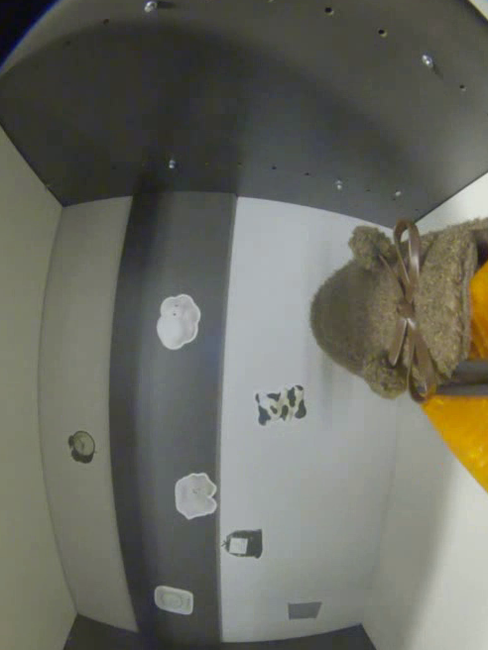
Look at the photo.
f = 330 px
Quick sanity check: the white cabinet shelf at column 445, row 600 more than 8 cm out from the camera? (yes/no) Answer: Yes.
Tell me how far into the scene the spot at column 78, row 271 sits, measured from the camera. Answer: Roughly 29.7 cm.
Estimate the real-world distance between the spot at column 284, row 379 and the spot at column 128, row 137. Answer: Roughly 27.0 cm.
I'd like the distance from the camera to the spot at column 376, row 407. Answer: Roughly 29.1 cm.
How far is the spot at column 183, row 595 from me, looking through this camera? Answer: Roughly 24.7 cm.
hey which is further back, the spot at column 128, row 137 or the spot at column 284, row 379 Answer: The spot at column 284, row 379.
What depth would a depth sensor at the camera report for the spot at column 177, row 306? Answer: Roughly 29.6 cm.
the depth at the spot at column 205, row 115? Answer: Roughly 19.6 cm.
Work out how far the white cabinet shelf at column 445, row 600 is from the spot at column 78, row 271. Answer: Roughly 51.9 cm.
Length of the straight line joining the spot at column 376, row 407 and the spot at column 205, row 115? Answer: Roughly 31.8 cm.
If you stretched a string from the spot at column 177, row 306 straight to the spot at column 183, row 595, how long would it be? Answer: Roughly 30.8 cm.
